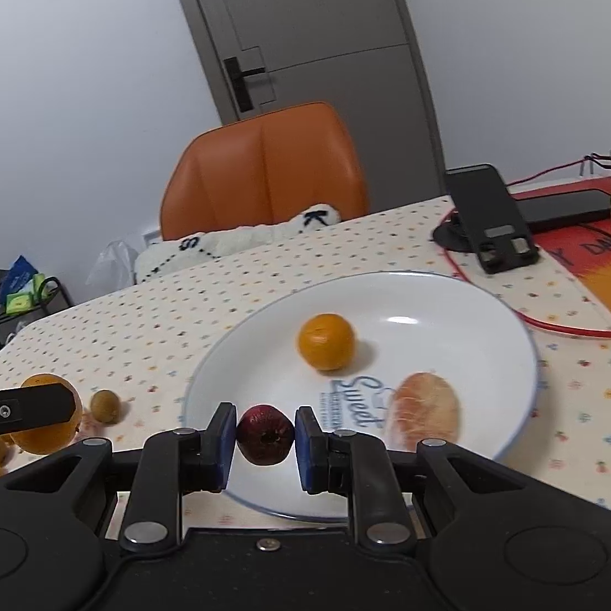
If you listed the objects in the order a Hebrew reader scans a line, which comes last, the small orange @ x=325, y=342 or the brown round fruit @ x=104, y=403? the brown round fruit
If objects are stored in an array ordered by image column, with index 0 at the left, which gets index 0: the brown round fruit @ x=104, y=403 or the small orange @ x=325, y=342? the brown round fruit
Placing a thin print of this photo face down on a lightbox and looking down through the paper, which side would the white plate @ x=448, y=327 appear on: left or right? left
